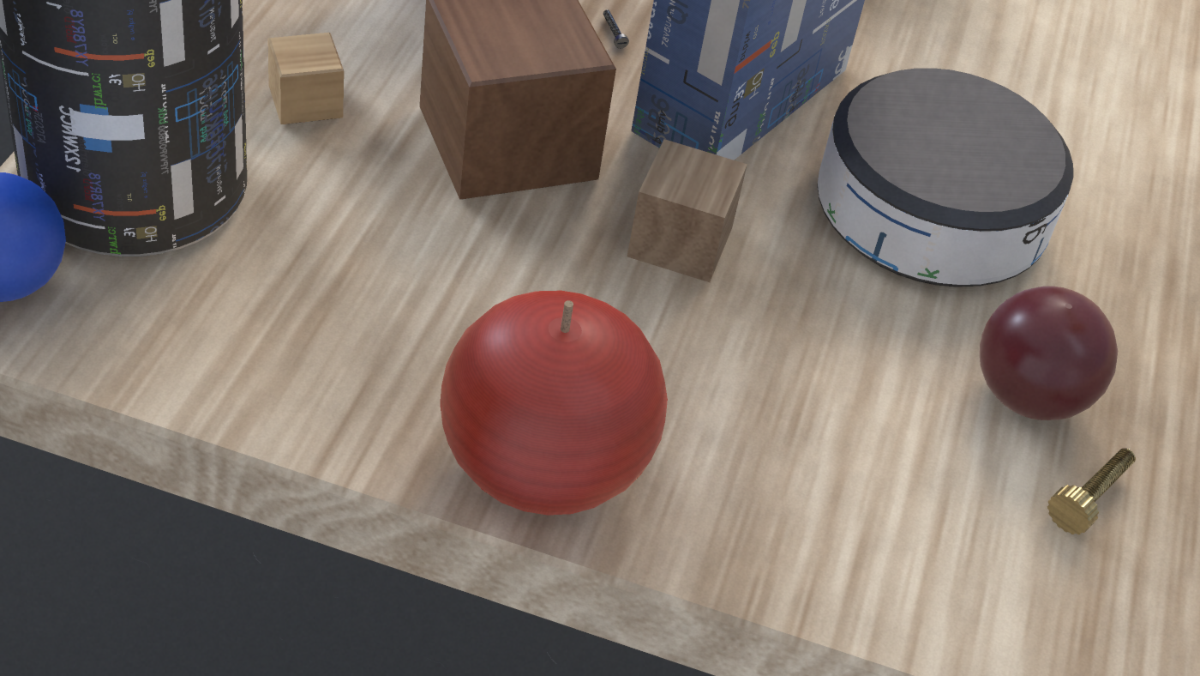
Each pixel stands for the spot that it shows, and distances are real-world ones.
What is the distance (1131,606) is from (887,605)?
0.075 metres

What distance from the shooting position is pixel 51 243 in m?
0.542

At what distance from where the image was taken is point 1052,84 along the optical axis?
705mm

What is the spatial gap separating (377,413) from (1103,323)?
227 millimetres

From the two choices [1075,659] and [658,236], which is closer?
[1075,659]

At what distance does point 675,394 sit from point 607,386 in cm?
8.0

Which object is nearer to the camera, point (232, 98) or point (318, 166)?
point (232, 98)

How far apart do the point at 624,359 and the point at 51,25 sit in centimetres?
19.0

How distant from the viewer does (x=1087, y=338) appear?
21.57 inches

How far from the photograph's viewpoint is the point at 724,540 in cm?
52.7

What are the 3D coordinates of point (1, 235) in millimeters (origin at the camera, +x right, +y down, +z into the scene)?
(-178, -31, 530)

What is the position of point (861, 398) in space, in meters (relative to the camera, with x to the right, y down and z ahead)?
(0.084, 0.019, 0.574)

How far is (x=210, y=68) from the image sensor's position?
1.764ft

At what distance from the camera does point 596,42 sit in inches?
23.72

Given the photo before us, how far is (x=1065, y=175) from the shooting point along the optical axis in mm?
611

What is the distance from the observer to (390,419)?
1.782 ft

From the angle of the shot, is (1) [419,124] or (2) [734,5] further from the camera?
(1) [419,124]
